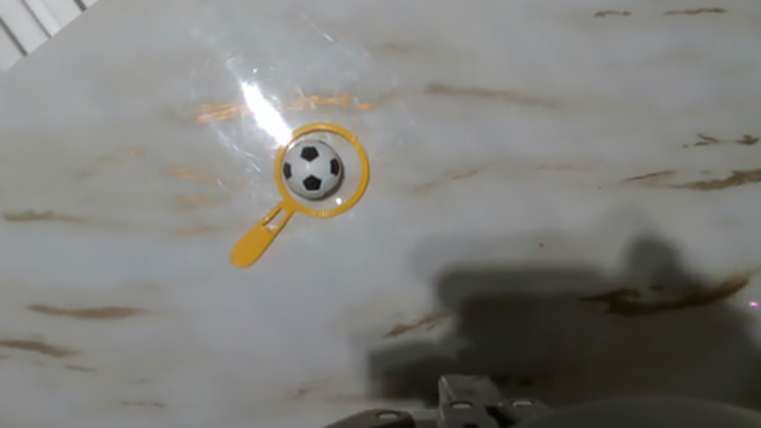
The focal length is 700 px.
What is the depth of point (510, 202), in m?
0.449
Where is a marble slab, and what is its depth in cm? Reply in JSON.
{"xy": [578, 250], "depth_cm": 45.2}
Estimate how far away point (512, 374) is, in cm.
45.5
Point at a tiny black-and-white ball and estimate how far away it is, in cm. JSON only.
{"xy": [313, 166], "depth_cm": 41.3}
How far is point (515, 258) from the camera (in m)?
0.451
